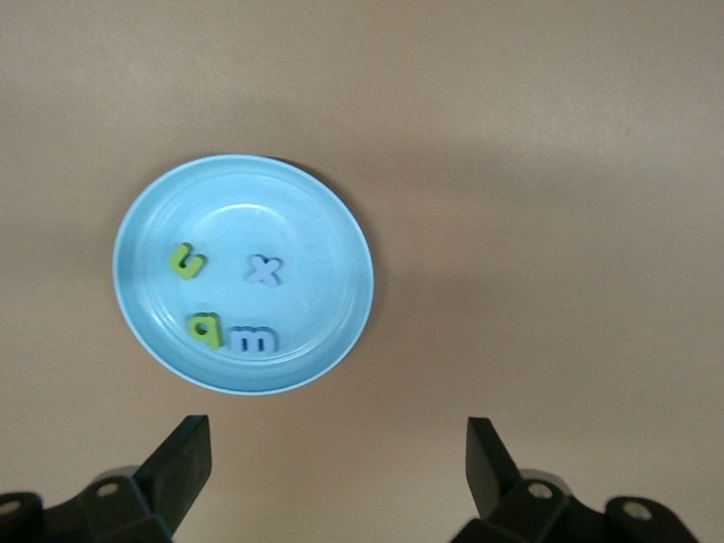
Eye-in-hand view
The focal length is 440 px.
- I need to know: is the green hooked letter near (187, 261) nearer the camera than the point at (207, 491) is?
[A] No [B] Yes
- [B]
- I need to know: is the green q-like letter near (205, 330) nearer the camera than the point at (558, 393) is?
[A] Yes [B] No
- [A]
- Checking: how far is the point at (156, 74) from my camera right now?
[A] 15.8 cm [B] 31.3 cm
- [B]
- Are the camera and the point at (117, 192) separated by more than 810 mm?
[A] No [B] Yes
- [A]
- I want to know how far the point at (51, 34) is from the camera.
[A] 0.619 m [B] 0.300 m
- [B]
